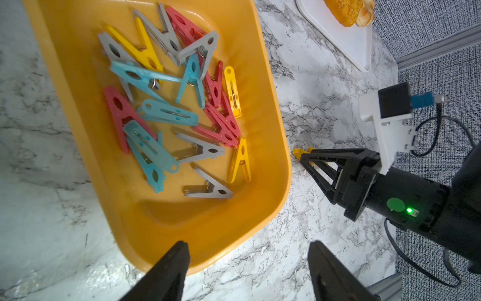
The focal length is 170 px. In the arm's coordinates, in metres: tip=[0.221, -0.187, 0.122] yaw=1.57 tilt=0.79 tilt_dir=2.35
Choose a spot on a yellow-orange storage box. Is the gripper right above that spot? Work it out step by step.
Yellow-orange storage box: pixel (208, 234)
Going straight down, the gripper lands at: (187, 207)
Gap right in the picture ≈ 0.010 m
Gap up in the picture ≈ -0.019 m
Picture right, in the arm's axes = (cos(yaw), sin(yaw)) = (cos(1.57), sin(1.57)) = (0.001, 1.000)
Picture up, in the arm's axes = (-sin(yaw), cos(yaw)) = (-1.000, 0.001)
Move = gap right × picture right + gap up × picture up = 0.010 × (0.001, 1.000) + (-0.019) × (-1.000, 0.001) = (0.019, 0.010) m
Target = tip + move = (0.221, -0.187) + (0.019, 0.010) = (0.240, -0.177) m
Length of the move = √(0.019² + 0.010²) = 0.021 m
Lined up (within 0.02 m)? 0.021 ≥ 0.02, so no
